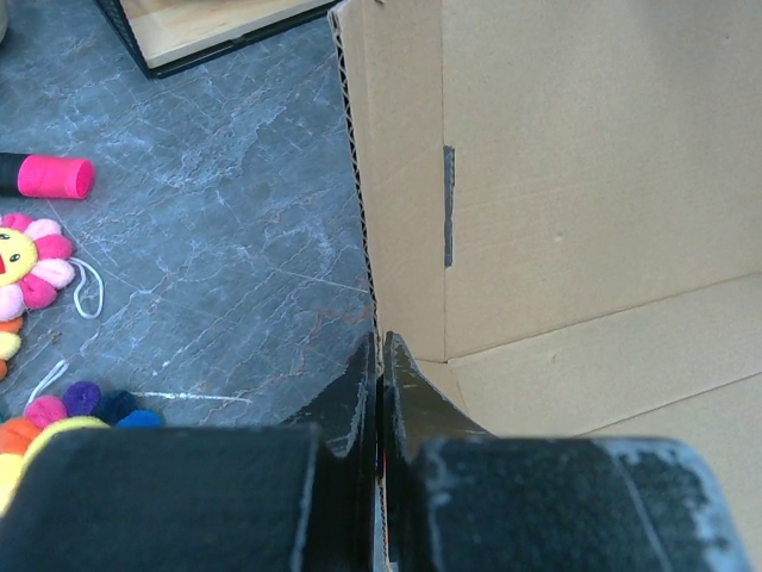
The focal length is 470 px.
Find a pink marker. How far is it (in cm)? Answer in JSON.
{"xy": [47, 176], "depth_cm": 26.9}
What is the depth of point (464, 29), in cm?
16.7
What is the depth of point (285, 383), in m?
0.250
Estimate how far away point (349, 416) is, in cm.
8.6
